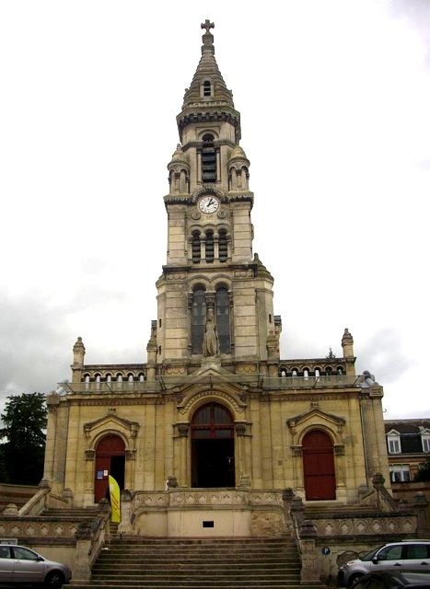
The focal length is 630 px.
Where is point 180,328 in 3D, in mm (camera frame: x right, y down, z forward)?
(-2011, 1984, 37469)

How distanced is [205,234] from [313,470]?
622 inches

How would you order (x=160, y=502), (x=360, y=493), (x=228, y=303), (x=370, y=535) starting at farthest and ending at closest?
1. (x=228, y=303)
2. (x=360, y=493)
3. (x=160, y=502)
4. (x=370, y=535)

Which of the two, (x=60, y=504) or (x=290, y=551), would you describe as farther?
(x=60, y=504)

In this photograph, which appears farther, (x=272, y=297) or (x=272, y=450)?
(x=272, y=297)

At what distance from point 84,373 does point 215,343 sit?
7851 mm

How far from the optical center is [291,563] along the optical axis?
67.0ft

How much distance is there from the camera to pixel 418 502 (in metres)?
22.6

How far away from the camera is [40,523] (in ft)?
72.2

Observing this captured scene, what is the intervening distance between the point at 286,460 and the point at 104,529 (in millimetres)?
13552

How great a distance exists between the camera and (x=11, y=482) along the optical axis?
44844 mm

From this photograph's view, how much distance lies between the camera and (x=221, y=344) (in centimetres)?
3756

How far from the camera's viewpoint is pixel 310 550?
19594mm

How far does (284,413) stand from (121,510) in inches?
467

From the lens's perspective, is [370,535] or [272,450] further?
[272,450]

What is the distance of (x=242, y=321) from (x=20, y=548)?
2080cm

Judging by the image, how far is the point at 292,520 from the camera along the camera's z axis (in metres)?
23.1

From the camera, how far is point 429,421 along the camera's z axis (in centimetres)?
5212

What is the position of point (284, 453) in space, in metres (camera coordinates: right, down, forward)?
(3.67, 8.43, 33.69)

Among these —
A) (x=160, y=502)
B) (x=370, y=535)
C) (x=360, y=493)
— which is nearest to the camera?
(x=370, y=535)

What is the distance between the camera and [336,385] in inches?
1361

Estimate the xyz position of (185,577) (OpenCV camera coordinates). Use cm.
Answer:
(-91, 873, 1956)

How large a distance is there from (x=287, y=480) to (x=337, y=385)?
5766mm
